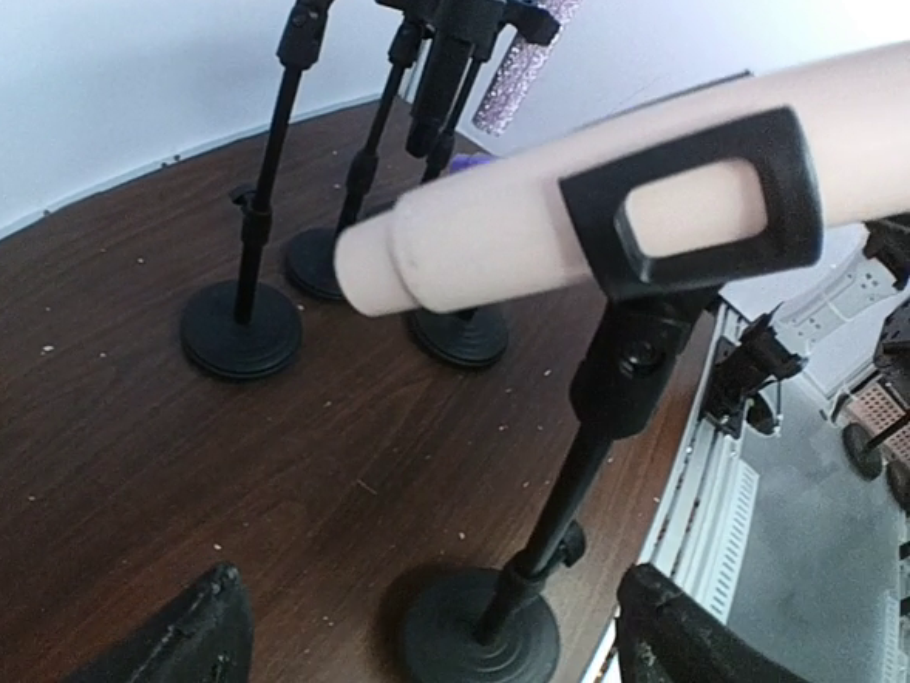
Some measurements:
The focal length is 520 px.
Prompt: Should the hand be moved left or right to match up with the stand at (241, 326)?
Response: Pretty sure it's left.

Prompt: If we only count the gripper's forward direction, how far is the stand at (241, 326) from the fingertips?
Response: 34.4 cm.

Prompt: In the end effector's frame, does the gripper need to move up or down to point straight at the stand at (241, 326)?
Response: It's down.

